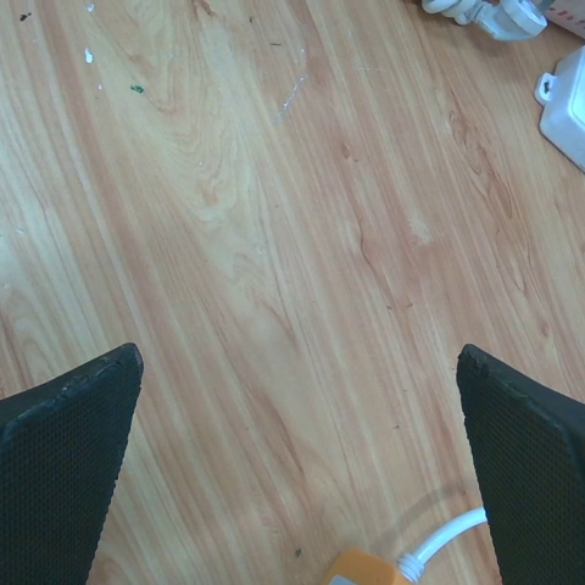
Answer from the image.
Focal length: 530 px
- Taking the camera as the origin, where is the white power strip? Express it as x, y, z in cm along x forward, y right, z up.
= (37.8, 19.0, 14.4)
